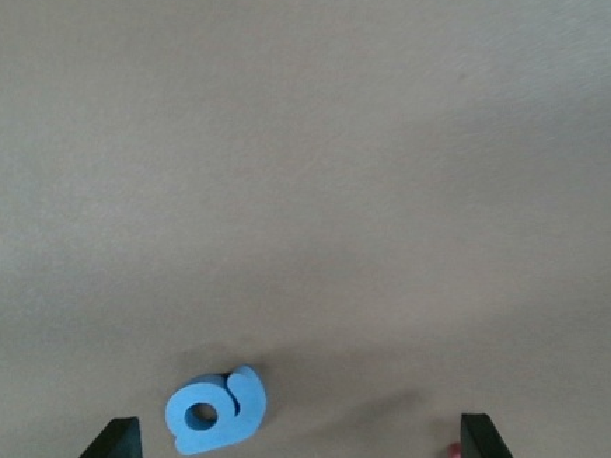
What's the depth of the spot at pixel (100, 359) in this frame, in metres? About 0.192 m.
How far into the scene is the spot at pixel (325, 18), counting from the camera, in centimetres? It's roughly 17.4 cm from the lens.
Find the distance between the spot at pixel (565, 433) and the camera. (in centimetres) Roughly 18.1 cm.
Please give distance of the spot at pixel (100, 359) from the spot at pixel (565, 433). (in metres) Estimated: 0.163 m.
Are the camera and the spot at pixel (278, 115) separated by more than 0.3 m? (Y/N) N.
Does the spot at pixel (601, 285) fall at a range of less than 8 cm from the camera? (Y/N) N.
